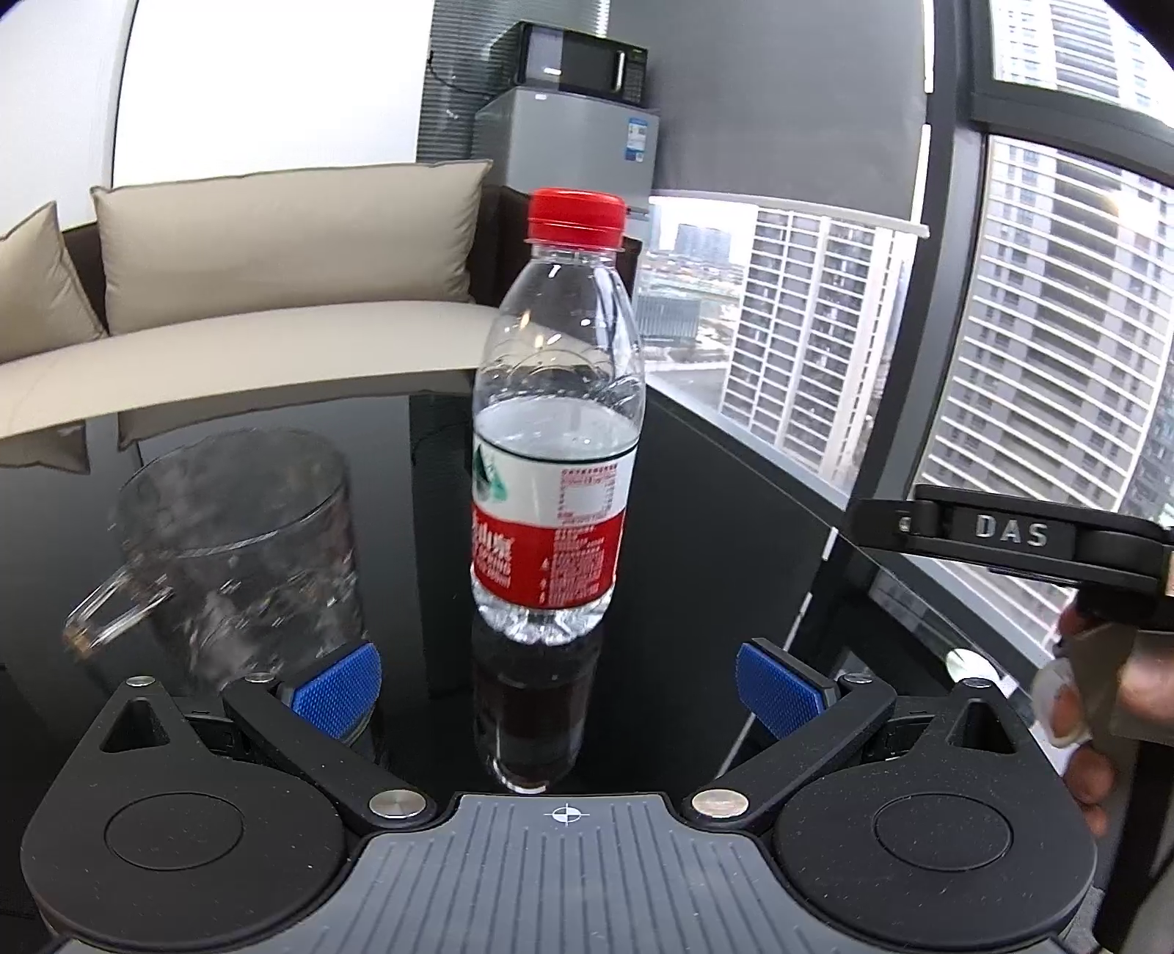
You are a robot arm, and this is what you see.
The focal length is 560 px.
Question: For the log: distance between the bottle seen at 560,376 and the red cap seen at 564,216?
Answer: about 60 mm

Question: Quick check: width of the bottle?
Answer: about 64 mm

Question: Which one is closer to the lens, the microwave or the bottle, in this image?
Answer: the bottle

